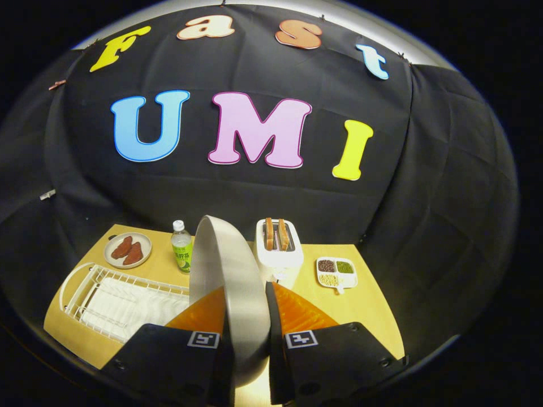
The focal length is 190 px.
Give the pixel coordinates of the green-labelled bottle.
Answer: [182, 247]
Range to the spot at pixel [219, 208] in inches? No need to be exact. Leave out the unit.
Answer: 29
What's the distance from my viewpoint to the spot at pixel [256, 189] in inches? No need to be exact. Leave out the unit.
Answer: 28
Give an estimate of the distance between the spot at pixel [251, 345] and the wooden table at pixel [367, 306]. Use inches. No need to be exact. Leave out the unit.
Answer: 23
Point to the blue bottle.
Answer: Not in view.
